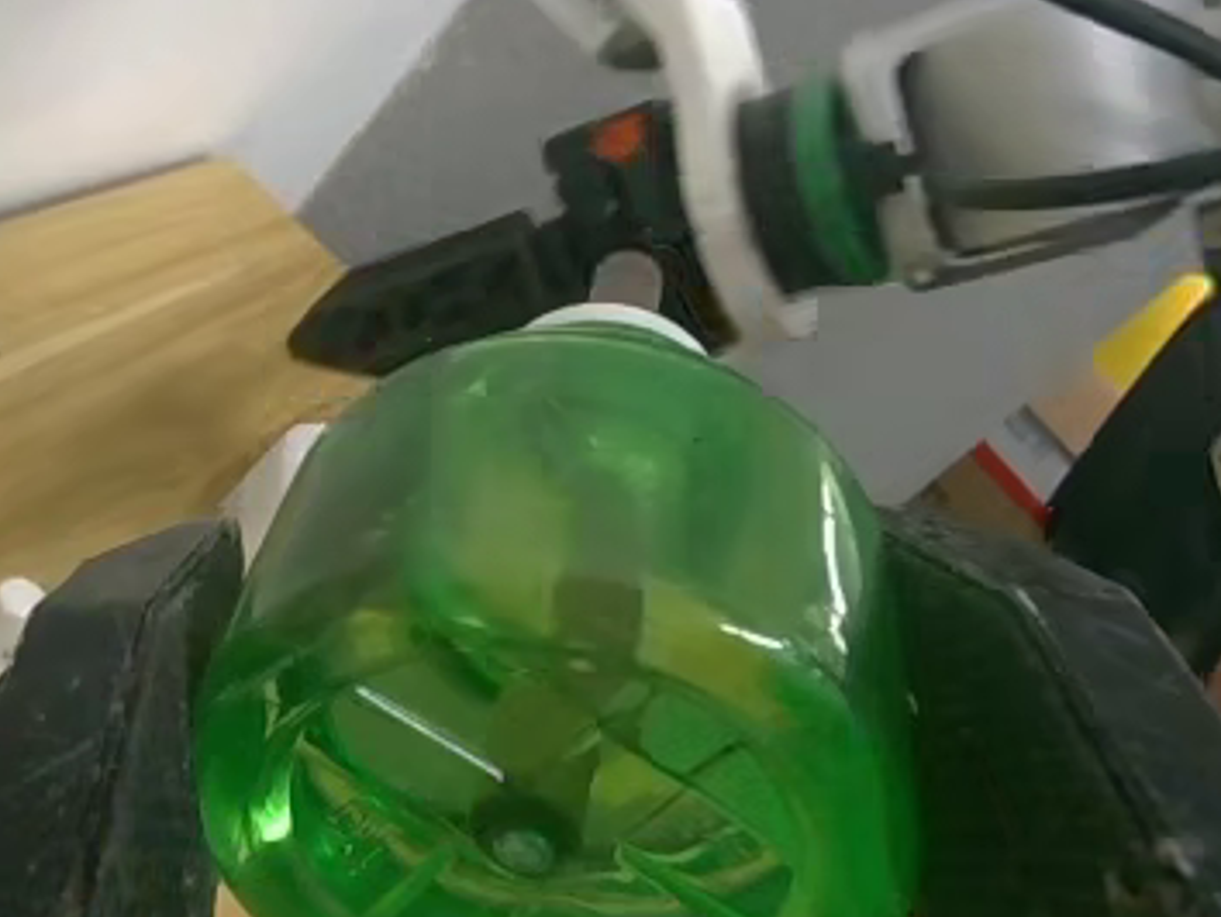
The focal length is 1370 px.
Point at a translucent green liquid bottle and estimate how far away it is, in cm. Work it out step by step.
Location: (553, 677)
Edges: (199, 718), (901, 677)
Size in pixels = √((901 - 199)² + (718 - 677)²) = 703 px
True size ≈ 4.3 cm
Distance = focal length · true size / size in pixels = 1370 · 4.3 / 703 = 8.4 cm
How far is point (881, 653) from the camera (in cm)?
8.4
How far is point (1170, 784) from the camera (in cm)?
6.3
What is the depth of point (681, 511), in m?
0.083
